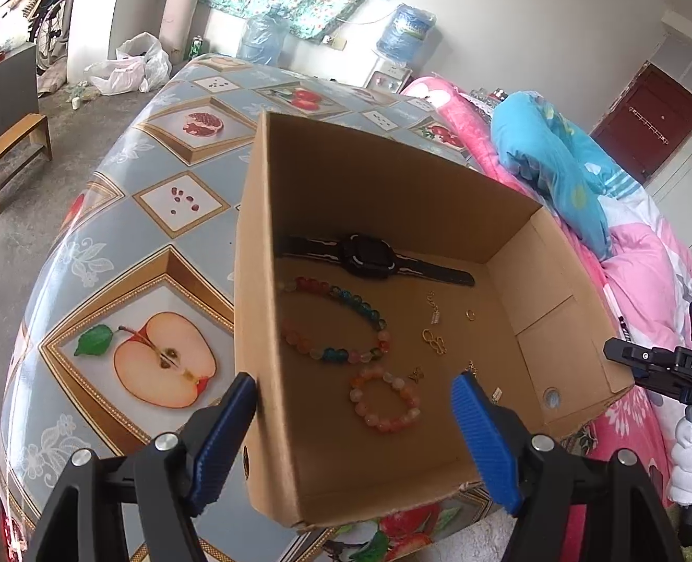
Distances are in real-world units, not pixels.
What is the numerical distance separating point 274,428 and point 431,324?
0.223 metres

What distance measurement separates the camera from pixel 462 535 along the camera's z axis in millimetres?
215

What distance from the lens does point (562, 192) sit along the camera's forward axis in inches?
20.21

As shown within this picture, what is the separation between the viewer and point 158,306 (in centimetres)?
19.5

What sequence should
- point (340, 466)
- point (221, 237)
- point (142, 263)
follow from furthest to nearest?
1. point (221, 237)
2. point (142, 263)
3. point (340, 466)

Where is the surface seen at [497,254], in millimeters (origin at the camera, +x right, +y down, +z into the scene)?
(185, -34, 364)

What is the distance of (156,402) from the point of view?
160 millimetres

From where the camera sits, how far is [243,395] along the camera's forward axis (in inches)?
3.76

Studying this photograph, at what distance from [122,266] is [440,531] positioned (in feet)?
1.015

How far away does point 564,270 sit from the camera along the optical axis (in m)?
0.272

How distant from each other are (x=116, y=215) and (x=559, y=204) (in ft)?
2.347

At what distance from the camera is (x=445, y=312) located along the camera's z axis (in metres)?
0.303

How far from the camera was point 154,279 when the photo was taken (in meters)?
0.204

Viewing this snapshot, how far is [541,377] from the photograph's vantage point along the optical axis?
287mm

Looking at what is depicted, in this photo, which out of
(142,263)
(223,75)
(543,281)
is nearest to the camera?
(142,263)

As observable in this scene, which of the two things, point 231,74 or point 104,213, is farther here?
point 231,74

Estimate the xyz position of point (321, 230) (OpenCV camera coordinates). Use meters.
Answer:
(-0.022, -0.045, 0.283)

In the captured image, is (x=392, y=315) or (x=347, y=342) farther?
(x=392, y=315)

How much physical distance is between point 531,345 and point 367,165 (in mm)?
255

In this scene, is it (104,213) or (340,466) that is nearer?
(340,466)

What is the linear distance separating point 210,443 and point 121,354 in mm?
145

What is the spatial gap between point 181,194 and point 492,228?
1.042ft

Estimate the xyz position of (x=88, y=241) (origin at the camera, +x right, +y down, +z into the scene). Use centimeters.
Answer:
(-20.4, -3.4, 19.3)
